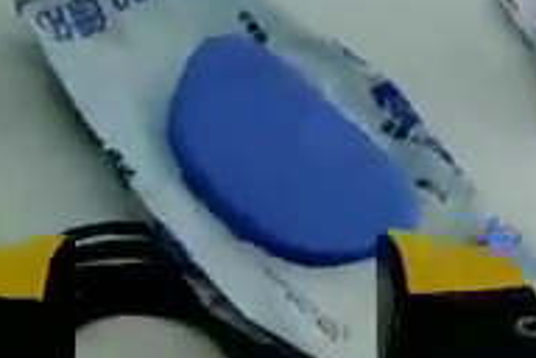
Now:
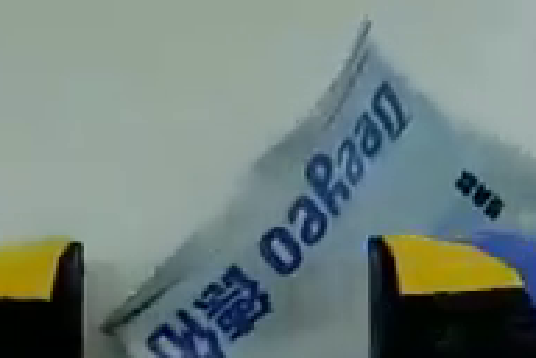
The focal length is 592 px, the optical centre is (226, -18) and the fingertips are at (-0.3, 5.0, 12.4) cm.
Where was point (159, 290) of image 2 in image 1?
out of view
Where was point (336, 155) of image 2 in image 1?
out of view
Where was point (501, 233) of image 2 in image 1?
[261, 53]
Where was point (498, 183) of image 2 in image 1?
[267, 26]
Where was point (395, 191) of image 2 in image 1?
[195, 5]
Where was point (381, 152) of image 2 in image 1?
out of view
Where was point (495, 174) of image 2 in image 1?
[266, 21]
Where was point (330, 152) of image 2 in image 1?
out of view
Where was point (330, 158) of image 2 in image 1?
out of view
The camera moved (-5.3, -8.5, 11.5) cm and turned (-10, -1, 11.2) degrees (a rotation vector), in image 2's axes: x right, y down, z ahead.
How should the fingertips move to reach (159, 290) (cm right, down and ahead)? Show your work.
Match in image 1: out of view, so can't triangulate
Depth by eye ≈ 10.8 cm
Right of the camera ≈ -1.4 cm
Down from the camera ≈ 6.3 cm
From the fingertips = (right, down, depth) - fingertips = (-1.4, 6.3, 10.8) - (-0.3, 5.0, 12.4) = (-1.1, 1.3, -1.6) cm
Between the fingers? maybe
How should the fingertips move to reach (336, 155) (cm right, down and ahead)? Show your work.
Match in image 1: out of view, so can't triangulate
Depth by eye ≈ 13.1 cm
Right of the camera ≈ 2.5 cm
Down from the camera ≈ 4.0 cm
From the fingertips = (right, down, depth) - fingertips = (2.5, 4.0, 13.1) - (-0.3, 5.0, 12.4) = (2.8, -1.0, 0.7) cm
Between the fingers? maybe
